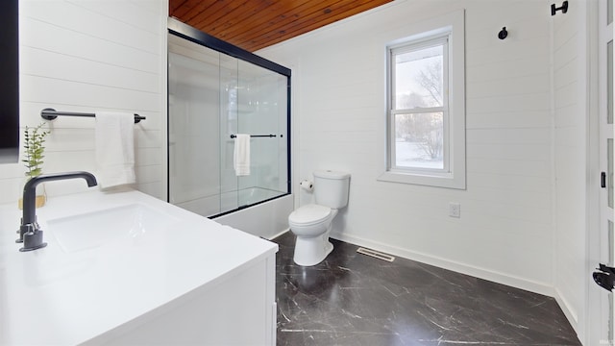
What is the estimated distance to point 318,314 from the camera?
1.58 metres

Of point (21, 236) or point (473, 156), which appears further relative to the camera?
point (473, 156)

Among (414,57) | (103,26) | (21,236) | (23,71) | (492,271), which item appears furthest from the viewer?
(414,57)

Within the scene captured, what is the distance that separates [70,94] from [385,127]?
223 cm

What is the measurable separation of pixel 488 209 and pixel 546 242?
382 mm

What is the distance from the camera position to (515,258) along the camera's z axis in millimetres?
1859

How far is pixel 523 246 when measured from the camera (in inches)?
72.1

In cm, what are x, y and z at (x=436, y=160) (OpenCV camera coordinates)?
(113, -10, 224)

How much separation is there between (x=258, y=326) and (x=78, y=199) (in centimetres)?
130

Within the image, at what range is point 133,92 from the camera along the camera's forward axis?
1676 millimetres

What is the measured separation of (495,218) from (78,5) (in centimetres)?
300

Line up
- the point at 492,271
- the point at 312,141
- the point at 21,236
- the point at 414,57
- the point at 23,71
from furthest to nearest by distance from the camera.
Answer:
the point at 312,141, the point at 414,57, the point at 492,271, the point at 23,71, the point at 21,236

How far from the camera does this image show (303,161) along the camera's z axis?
293 centimetres

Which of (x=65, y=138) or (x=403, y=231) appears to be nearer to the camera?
(x=65, y=138)

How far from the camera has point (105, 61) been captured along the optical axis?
5.06ft

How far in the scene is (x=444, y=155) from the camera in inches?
86.4

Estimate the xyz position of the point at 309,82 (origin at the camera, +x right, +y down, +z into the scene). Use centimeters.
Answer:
(3, -99, 281)

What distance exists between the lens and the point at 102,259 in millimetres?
733

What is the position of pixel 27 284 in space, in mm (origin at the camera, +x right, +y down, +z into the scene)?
(-652, 258, 598)

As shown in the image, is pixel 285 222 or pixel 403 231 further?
pixel 285 222

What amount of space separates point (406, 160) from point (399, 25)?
1185 millimetres

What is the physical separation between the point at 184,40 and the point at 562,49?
256cm

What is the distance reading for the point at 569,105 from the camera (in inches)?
57.2
